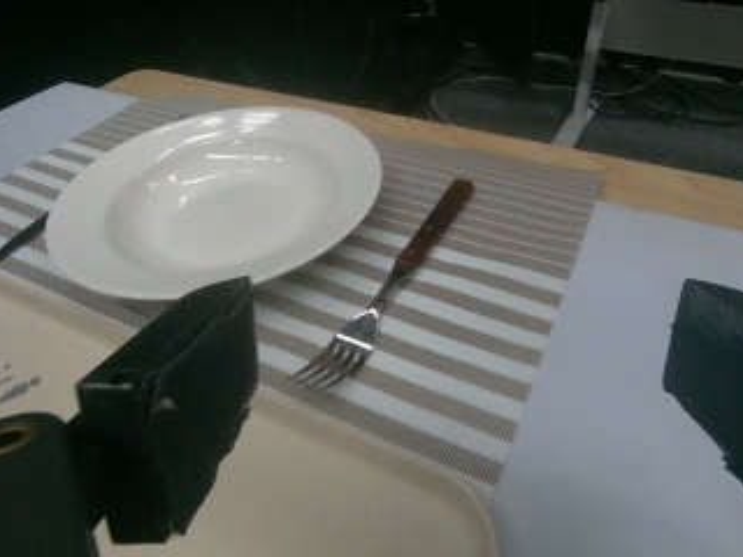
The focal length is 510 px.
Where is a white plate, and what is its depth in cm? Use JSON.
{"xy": [221, 198], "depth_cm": 36.9}
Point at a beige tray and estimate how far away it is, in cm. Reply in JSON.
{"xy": [319, 493], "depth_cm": 21.7}
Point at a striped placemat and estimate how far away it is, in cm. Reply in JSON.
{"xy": [437, 398], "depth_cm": 25.2}
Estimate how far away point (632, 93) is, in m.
1.777
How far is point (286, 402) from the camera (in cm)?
23.8
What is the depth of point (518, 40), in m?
1.595
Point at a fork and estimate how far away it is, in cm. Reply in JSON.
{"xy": [337, 363], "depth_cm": 26.8}
